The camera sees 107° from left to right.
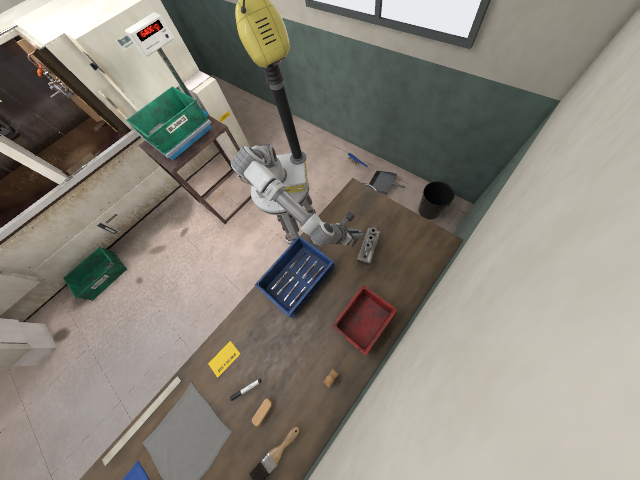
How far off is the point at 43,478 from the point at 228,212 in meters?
2.391

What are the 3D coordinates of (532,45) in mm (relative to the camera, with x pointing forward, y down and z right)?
(1166, -960, 1049)

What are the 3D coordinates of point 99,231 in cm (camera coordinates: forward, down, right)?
(227.2, -8.2, -212.0)

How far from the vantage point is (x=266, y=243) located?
7.426ft

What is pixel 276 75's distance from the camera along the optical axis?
869mm

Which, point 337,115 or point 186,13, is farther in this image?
point 186,13

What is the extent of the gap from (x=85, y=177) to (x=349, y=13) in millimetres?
2336

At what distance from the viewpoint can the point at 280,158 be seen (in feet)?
4.259

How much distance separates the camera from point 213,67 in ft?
11.124

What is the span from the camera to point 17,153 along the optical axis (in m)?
1.592

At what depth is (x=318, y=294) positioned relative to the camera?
3.593 ft

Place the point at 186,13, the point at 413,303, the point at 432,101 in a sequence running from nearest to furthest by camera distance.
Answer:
the point at 413,303 < the point at 432,101 < the point at 186,13

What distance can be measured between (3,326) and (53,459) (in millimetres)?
1103

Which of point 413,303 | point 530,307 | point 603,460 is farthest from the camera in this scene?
point 413,303

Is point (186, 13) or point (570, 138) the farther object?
point (186, 13)

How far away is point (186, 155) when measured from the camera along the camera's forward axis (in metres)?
1.744

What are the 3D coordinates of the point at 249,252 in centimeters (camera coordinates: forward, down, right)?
(224.7, 11.9, -67.1)

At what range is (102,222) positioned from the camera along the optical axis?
224.9cm

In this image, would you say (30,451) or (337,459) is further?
(30,451)

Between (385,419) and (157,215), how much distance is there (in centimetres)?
292.0

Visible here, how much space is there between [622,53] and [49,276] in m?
3.727

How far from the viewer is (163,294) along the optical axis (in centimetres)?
218.4

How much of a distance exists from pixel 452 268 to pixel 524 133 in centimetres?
123.8
